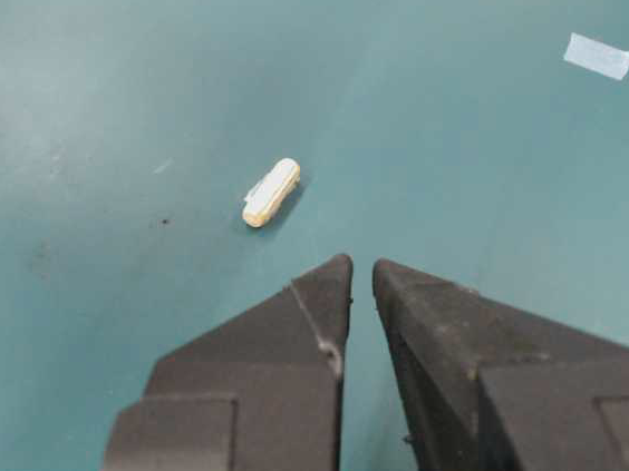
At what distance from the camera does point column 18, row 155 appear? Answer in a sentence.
I'd estimate 21.6cm.
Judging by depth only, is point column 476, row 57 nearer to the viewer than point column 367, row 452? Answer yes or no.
No
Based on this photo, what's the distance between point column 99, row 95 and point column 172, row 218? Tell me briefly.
5.3cm
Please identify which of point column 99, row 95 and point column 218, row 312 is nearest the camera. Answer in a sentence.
Point column 218, row 312 is closest.
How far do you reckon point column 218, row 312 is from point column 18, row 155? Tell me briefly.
Estimated: 7.8cm.
